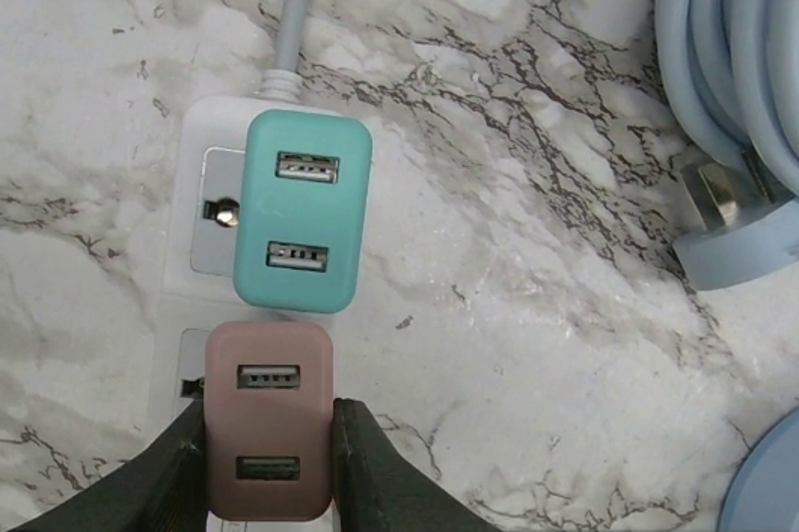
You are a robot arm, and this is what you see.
<question>Planning a pinch grasp on the teal plug: how wide is it?</question>
<answer>2.5cm.</answer>
<question>So how long's the teal plug?</question>
<answer>3.9cm.</answer>
